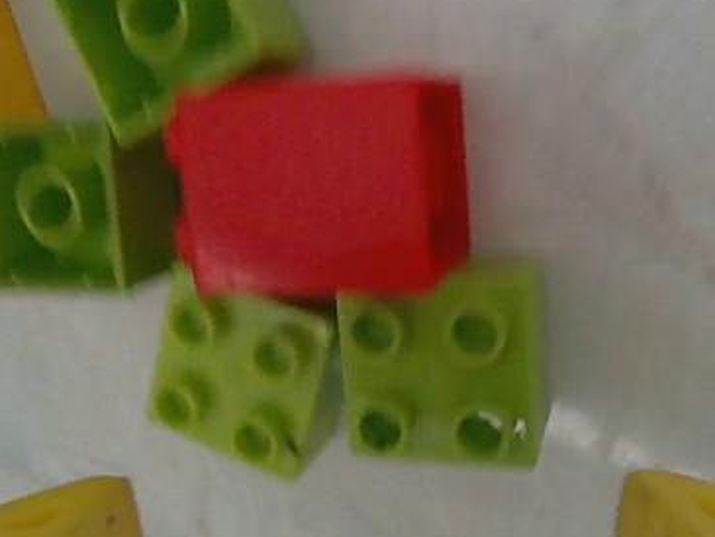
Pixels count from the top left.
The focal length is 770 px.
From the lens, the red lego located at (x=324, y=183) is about 0.110 m away.
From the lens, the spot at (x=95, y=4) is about 0.130 m away.
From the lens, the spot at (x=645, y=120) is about 0.123 m away.
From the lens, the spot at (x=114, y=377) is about 0.169 m away.
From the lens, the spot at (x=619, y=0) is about 0.121 m away.
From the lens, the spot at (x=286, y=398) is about 0.135 m away.
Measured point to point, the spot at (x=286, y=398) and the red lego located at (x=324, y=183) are 0.043 m apart.
